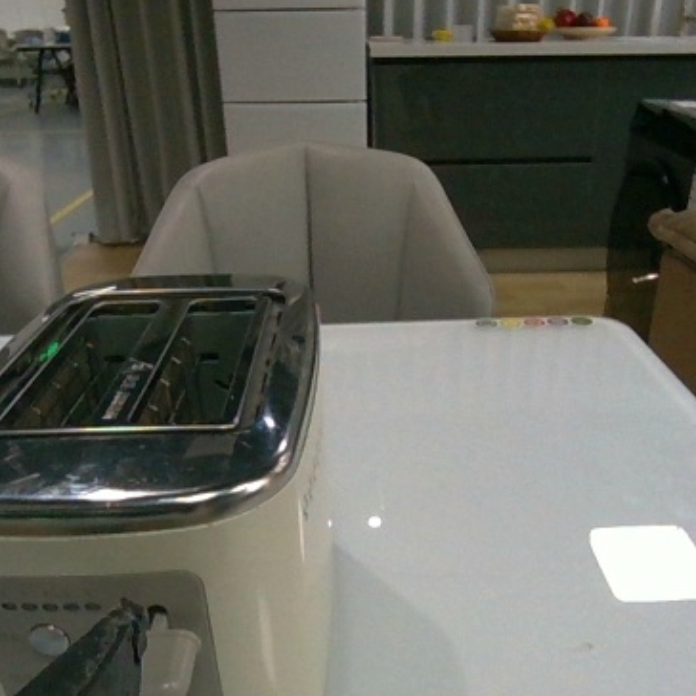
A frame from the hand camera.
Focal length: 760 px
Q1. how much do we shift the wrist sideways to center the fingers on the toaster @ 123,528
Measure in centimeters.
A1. From here, 8.9 centimeters left.

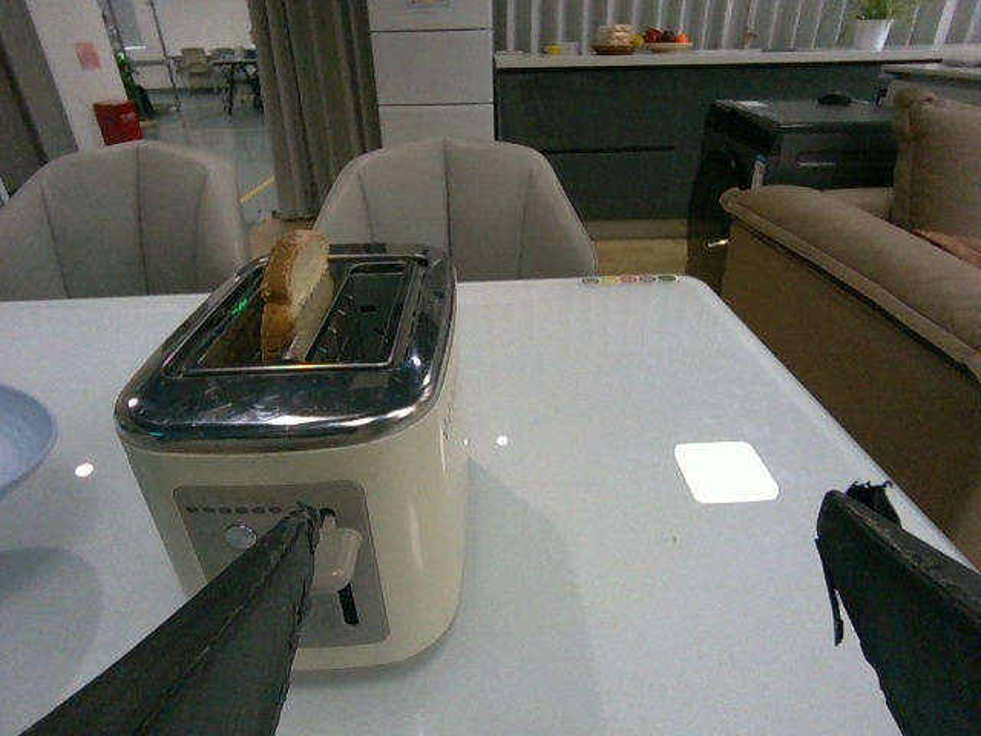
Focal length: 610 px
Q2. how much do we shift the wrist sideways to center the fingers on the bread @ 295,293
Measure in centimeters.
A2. From here, 11.9 centimeters left.

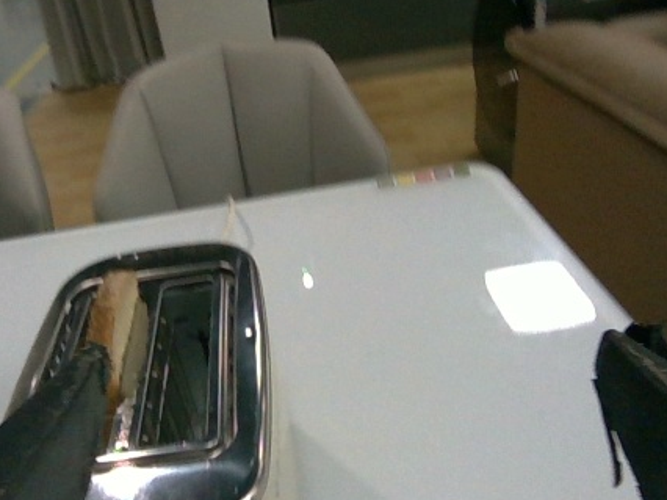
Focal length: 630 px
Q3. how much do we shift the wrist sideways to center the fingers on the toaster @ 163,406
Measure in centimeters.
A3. From here, 7.6 centimeters left.

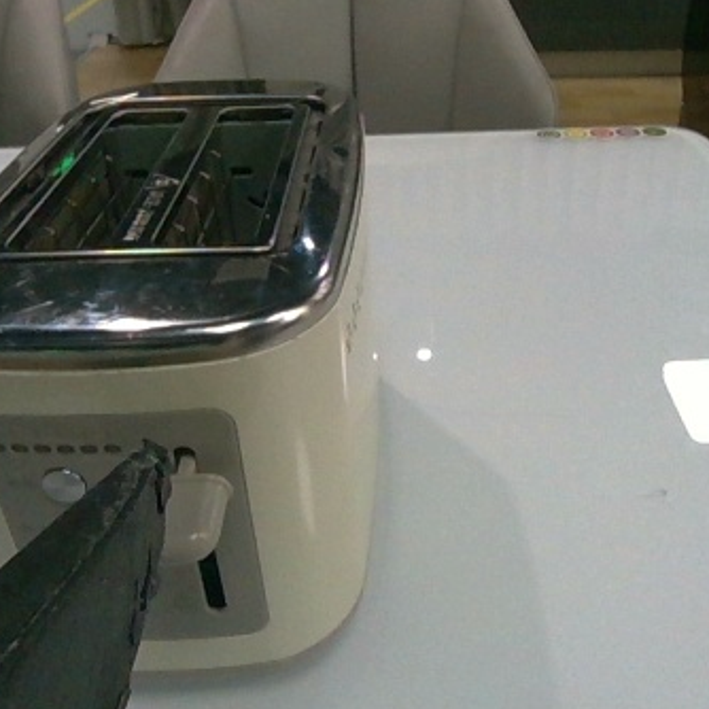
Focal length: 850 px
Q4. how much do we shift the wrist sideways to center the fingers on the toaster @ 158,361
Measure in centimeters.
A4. From here, 8.5 centimeters left.

